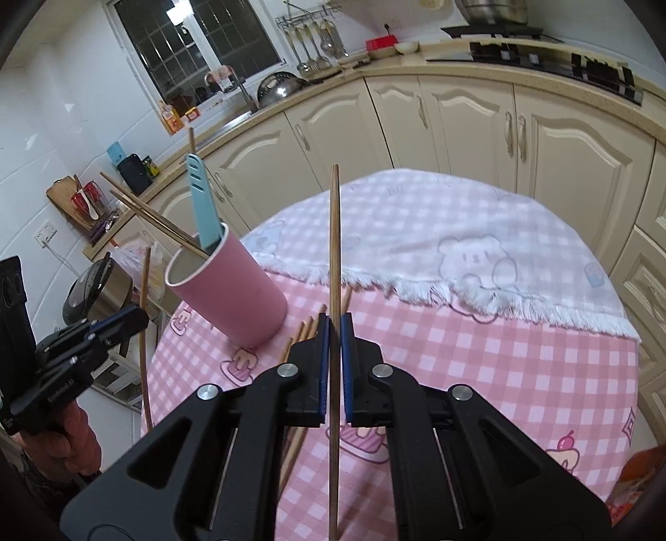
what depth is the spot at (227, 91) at The camera is 1.199 m from the spot at (227, 91).
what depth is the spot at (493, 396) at The camera is 0.138 m from the spot at (493, 396).
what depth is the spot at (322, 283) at The camera is 0.277 m from the spot at (322, 283).
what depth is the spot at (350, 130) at The camera is 1.188 m from the spot at (350, 130).
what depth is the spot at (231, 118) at The camera is 1.385 m from the spot at (231, 118).
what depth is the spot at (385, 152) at The camera is 1.334 m from the spot at (385, 152).
